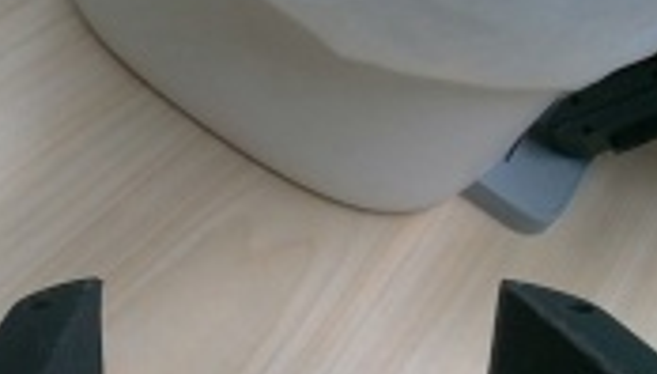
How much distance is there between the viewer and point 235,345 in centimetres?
24.0

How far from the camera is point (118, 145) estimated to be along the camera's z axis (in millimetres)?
268

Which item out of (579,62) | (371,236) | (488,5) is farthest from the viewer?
(371,236)

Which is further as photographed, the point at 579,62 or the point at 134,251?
the point at 134,251

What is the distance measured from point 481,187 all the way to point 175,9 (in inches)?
4.91

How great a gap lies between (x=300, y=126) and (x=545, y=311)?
0.17 m

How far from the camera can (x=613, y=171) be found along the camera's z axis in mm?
349

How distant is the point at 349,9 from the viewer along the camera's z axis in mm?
190

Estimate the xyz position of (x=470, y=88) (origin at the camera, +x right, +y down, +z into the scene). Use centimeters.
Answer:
(3.7, -2.6, 23.2)

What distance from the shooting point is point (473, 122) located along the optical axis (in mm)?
249

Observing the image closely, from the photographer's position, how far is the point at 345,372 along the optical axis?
24.8 centimetres

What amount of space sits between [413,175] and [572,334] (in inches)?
7.20

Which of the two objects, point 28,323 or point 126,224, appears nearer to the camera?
point 28,323

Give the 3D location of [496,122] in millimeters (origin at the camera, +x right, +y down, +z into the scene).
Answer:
(48, -18, 253)

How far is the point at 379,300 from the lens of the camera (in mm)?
269

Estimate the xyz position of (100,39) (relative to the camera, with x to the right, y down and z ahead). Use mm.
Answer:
(-82, -52, 292)

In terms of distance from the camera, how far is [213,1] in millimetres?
242

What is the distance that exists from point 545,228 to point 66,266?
0.570ft

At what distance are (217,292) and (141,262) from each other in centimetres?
2.5

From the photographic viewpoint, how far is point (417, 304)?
0.899ft

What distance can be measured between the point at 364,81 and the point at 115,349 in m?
0.10

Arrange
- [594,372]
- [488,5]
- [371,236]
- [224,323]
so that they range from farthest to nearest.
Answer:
[371,236] > [224,323] > [488,5] > [594,372]

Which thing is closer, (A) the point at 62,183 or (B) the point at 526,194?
(A) the point at 62,183
